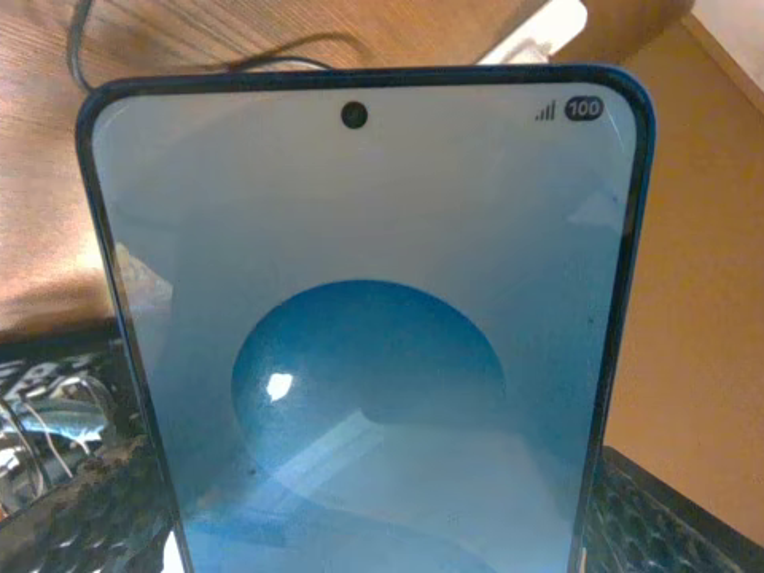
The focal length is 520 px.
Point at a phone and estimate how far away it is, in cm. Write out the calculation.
Position in the image: (371, 222)
Edges: (121, 326), (622, 317)
Size in the image = sqrt((622 - 121)^2 + (326 - 317)^2) = 501 px
Real size ≈ 7.5 cm
Distance = focal length * real size / size in the image = 520 * 7.5 / 501 = 7.8 cm
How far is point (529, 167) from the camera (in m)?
0.07
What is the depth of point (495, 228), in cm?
7.0
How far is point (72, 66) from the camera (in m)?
0.25
